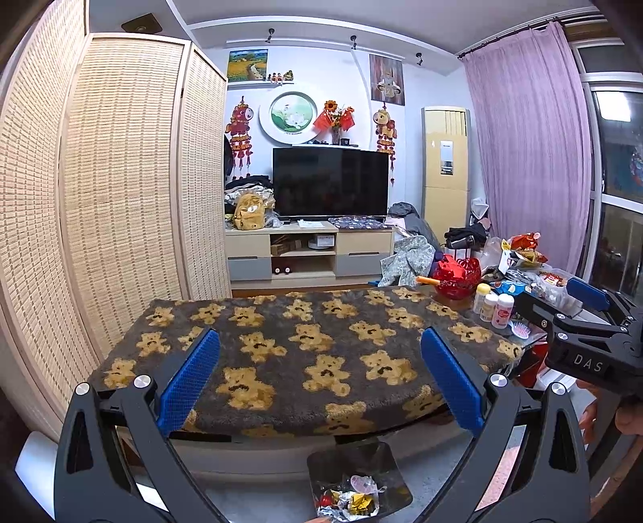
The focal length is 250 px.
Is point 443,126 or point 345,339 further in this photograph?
point 443,126

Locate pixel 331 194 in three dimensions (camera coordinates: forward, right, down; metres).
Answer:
(2.193, 0.085, -0.588)

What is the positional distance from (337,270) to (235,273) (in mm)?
808

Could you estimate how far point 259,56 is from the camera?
1820 mm

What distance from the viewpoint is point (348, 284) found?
80.20 inches

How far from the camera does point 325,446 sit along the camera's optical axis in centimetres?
46.2

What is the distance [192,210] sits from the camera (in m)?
0.960

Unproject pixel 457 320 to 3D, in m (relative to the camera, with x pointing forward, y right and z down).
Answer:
(0.685, 0.429, 0.196)

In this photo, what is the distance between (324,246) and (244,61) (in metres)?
2.058

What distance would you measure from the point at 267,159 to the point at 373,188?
104.2 cm

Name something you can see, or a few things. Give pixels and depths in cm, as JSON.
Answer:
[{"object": "dark square bin", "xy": [386, 459], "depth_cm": 40.6}, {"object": "TV cabinet", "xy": [309, 252], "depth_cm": 195.8}, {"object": "brown teddy-bear blanket", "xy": [313, 346], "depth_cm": 59.9}, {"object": "woven screen", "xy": [121, 201], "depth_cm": 62.9}]

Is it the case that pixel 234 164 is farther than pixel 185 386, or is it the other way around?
pixel 234 164

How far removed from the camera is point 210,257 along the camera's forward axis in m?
1.172

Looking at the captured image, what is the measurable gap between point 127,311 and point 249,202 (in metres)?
1.326

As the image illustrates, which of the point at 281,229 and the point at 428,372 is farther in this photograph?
the point at 281,229

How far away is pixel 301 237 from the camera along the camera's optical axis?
2050 millimetres

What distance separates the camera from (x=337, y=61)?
1.964 meters

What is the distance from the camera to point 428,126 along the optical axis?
1.967m
